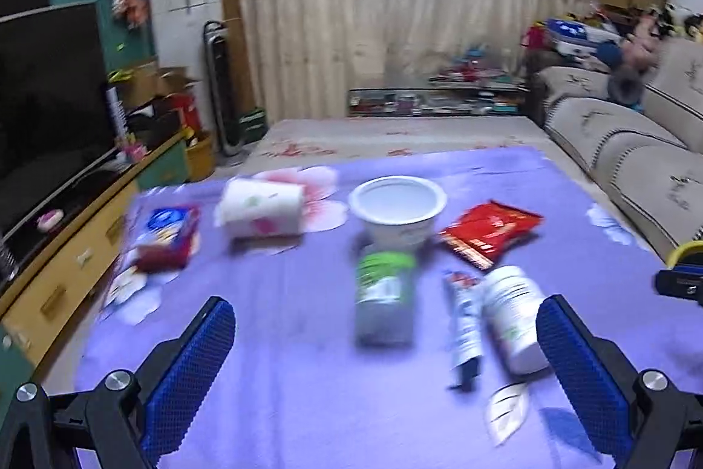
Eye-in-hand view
Judging by the photo, is the paper cup at <258, 209> more to the left or more to the right than the white bowl at <399, 209>?
[A] right [B] left
=> [B]
Is the paper cup at <258, 209> too wide relative to a 0.04 m gripper opening?
[A] No [B] Yes
=> [B]
